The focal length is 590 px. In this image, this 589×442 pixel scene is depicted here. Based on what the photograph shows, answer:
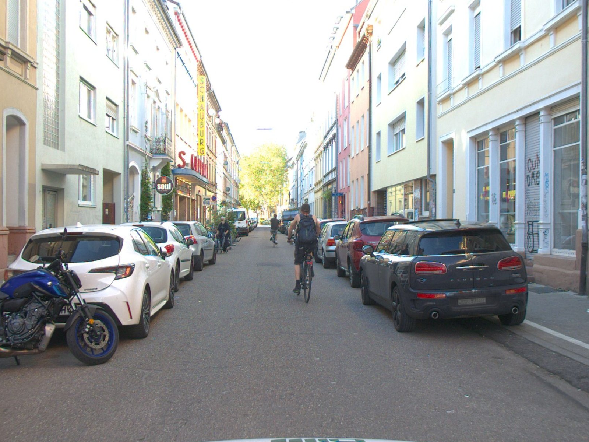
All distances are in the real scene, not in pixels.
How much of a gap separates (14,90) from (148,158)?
15.0m

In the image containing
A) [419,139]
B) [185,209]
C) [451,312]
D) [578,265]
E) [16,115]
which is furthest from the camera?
[185,209]

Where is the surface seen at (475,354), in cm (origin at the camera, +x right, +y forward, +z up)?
(211, 700, -150)

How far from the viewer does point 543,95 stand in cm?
1278

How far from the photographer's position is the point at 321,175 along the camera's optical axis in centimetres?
6430

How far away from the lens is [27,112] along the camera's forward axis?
14871 mm

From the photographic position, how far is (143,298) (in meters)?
7.38

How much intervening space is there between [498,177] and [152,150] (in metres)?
18.7

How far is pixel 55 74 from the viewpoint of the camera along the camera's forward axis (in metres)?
17.3

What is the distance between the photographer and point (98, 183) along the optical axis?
21.3 m

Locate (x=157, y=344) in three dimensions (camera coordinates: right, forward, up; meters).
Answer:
(-1.70, 7.35, -1.46)

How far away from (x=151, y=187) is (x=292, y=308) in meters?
22.3

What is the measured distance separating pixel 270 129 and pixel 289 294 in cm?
3824

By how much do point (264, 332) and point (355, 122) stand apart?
3101cm

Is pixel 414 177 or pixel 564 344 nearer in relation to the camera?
pixel 564 344

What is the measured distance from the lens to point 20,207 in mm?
14781

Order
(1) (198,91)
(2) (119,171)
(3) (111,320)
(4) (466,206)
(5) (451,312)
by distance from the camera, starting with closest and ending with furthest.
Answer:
(3) (111,320) < (5) (451,312) < (4) (466,206) < (2) (119,171) < (1) (198,91)

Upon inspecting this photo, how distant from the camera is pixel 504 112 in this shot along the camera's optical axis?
14790 millimetres

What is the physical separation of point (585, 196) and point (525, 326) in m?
3.80

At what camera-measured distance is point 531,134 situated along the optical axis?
13.9 meters

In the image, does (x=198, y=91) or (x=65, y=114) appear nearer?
(x=65, y=114)

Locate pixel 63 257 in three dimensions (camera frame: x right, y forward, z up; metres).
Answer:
(-2.42, 6.20, -0.36)

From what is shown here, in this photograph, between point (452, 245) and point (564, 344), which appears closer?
point (564, 344)
